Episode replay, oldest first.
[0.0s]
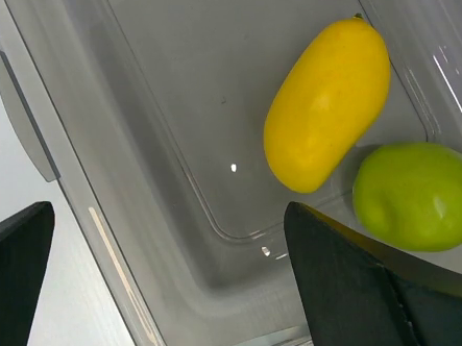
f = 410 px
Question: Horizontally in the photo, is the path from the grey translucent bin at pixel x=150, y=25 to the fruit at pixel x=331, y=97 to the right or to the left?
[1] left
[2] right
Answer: 2

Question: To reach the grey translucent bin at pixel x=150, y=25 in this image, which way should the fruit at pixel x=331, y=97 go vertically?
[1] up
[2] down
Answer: 1

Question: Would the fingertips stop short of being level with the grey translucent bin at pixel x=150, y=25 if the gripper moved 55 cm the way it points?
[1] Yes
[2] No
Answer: 2

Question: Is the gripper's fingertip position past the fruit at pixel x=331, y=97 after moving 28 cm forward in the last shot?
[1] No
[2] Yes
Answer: 2

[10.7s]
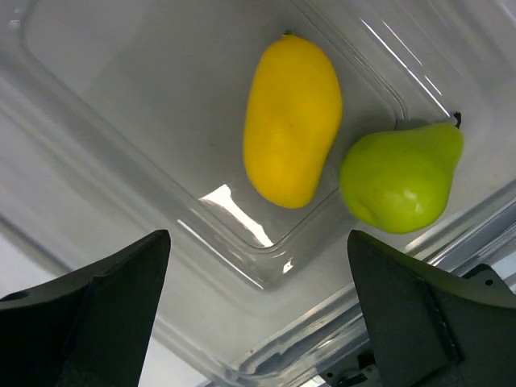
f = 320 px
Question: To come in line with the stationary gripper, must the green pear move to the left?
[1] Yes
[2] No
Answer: 1

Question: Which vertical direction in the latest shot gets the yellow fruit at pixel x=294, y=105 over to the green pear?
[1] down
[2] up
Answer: 1

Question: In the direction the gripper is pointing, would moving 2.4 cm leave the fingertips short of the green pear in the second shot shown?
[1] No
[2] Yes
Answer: 2

